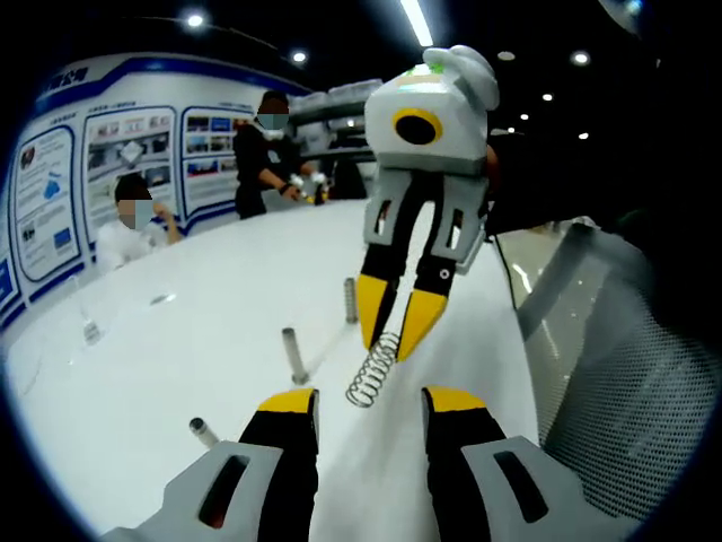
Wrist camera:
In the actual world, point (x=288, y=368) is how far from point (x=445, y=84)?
About 10 inches.
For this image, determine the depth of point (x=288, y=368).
About 9 inches.
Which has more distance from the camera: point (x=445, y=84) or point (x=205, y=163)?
Point (x=205, y=163).
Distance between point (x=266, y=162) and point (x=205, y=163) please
About 48 inches.
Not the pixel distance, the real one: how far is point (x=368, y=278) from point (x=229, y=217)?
About 102 inches.
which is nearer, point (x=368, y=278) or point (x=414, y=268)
Point (x=368, y=278).
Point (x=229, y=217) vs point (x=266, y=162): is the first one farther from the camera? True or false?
True.
